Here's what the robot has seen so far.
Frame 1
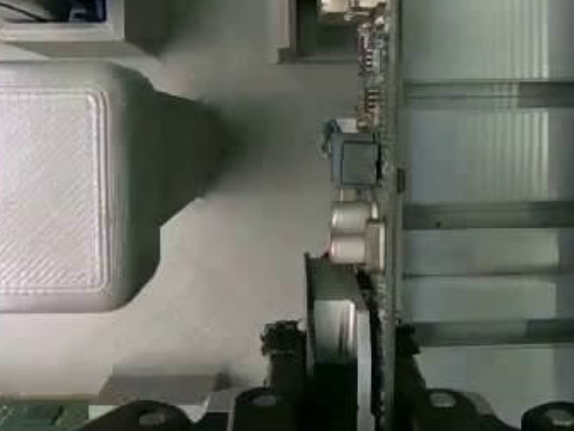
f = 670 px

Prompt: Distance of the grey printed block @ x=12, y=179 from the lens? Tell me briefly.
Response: About 74 mm from the camera.

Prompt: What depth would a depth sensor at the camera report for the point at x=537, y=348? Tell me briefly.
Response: Close to 227 mm.

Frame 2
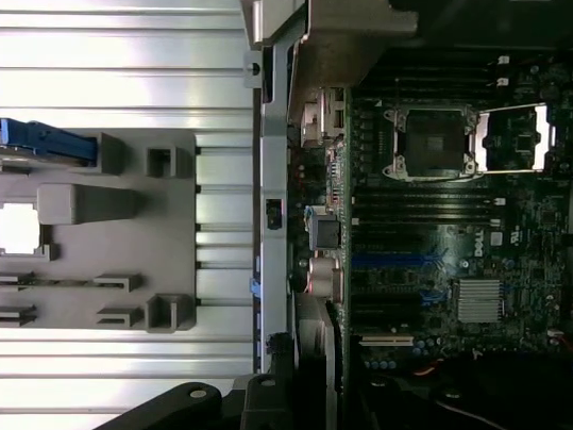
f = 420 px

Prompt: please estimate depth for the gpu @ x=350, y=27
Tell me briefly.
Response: 96 mm.

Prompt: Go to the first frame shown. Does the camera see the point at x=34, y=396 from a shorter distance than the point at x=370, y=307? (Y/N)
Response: N

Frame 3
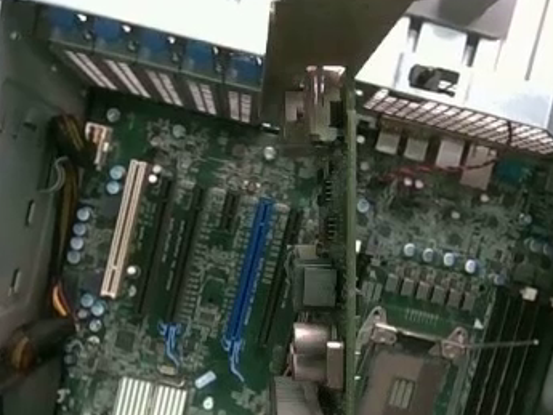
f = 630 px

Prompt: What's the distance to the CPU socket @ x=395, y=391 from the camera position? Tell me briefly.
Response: Close to 402 mm.

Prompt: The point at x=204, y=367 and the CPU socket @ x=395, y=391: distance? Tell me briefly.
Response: 125 mm or so.

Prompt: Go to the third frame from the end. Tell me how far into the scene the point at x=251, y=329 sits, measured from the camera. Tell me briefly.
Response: It's 222 mm away.

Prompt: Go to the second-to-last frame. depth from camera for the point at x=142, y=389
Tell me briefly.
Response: It's about 446 mm away.

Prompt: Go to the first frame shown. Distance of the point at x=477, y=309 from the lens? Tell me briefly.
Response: That's 226 mm.

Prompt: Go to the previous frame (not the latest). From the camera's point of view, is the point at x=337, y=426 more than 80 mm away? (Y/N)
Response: Y

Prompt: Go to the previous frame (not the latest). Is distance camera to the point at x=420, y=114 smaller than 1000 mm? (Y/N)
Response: Y

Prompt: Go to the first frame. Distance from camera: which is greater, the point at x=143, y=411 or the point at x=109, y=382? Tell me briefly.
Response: The point at x=109, y=382, by depth.

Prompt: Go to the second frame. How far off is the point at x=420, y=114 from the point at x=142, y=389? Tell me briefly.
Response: Around 408 mm.

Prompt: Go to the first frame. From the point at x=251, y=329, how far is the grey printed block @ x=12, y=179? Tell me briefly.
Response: Straight line: 155 mm.

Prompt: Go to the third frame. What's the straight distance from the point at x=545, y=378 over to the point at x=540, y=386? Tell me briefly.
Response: They're about 6 mm apart.

